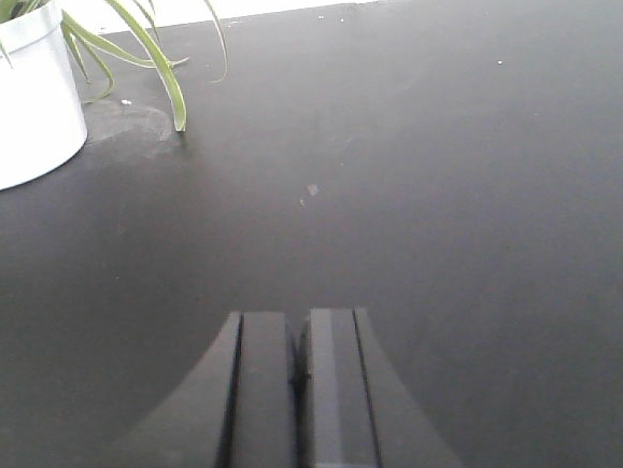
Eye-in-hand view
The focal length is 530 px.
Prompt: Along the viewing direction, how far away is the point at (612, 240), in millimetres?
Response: 322 mm

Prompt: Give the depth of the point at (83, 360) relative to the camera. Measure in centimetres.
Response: 29.8 cm

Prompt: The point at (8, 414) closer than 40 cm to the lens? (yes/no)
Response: yes

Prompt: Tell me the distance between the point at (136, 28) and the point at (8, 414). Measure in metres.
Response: 0.371 m

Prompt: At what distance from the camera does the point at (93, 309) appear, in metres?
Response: 0.329 m

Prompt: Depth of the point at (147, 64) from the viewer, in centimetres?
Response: 65.8 cm

